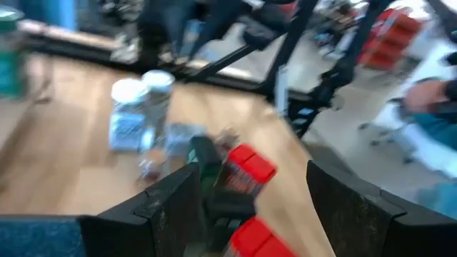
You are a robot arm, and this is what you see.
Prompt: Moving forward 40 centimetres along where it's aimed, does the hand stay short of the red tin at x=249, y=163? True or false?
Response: false

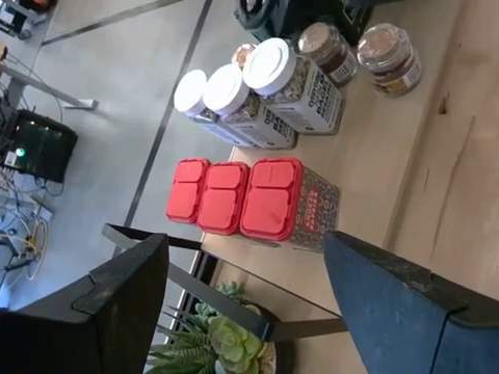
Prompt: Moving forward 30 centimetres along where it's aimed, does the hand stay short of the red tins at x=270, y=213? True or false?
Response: false

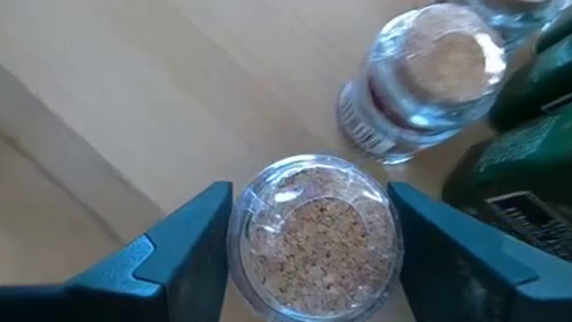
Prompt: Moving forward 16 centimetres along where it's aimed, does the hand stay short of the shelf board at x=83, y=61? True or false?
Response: false

